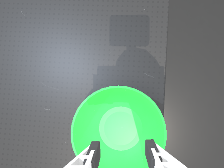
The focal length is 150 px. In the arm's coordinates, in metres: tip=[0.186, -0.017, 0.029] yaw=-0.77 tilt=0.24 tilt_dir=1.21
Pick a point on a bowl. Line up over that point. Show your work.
Bowl: at (118, 131)
Spot straight below the gripper: (129, 124)
Offset right in the image ~ -0.016 m
Offset up in the image ~ -0.010 m
Image right, in the arm's axes = (cos(yaw), sin(yaw)) = (cos(-0.77), sin(-0.77)) = (0.718, -0.696)
Image up, in the arm's axes = (-sin(yaw), cos(yaw)) = (0.696, 0.718)
Move = offset right * image right + offset up * image up = -0.016 * (0.718, -0.696) + (-0.010) * (0.696, 0.718) = (-0.018, 0.004) m
Goal = tip + move = (0.186, -0.017) + (-0.018, 0.004) = (0.168, -0.013) m
Distance to move = sqrt((-0.018)**2 + 0.004**2) = 0.018 m
Lined up already (within 0.02 m)? 0.018 < 0.02, so yes
